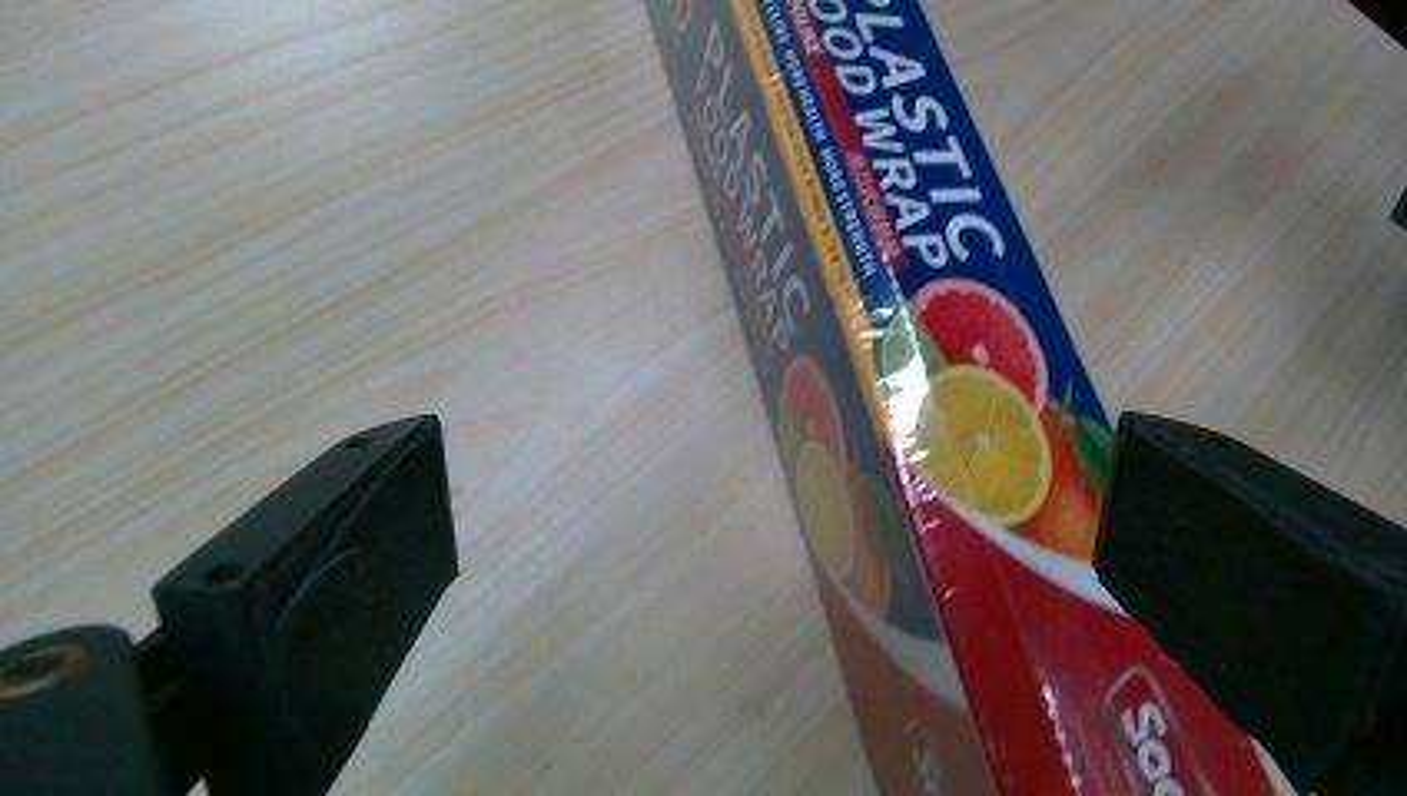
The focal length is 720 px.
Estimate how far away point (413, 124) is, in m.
0.202
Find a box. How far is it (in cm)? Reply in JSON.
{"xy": [1023, 698], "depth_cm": 12.2}
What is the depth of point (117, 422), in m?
0.158
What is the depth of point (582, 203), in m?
0.203
